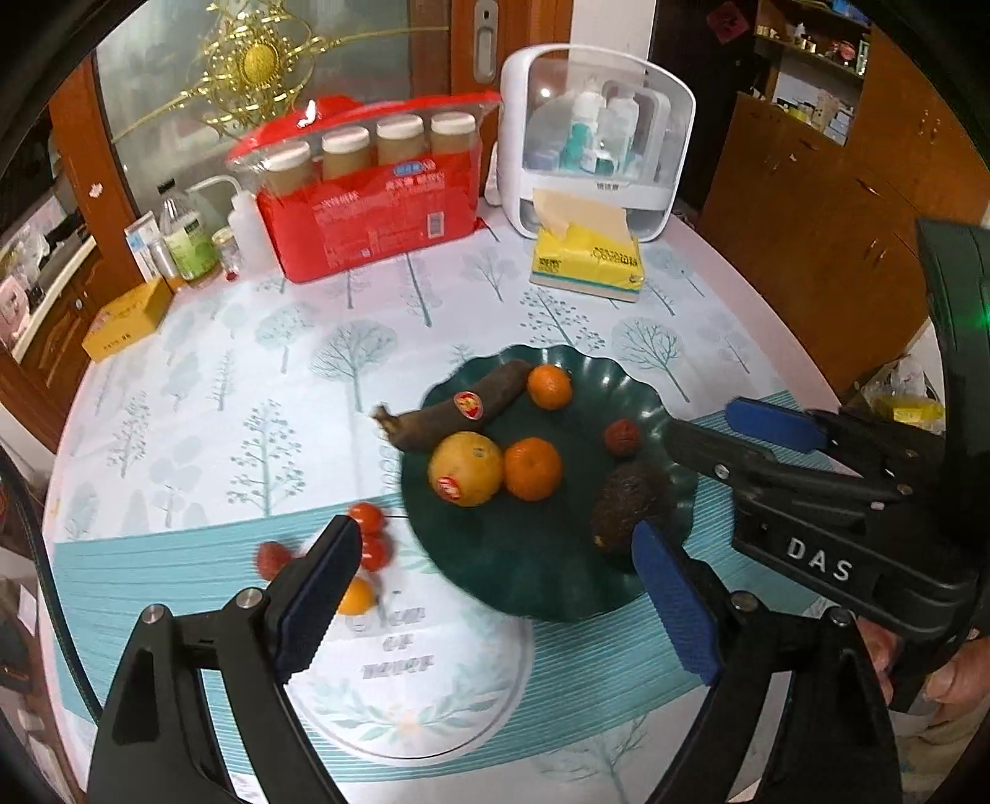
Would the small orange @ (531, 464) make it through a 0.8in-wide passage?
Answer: Nope
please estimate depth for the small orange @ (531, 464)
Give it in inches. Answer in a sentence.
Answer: I'd estimate 11in.
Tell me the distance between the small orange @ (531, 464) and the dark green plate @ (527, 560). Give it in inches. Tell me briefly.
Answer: Somewhere around 3in.
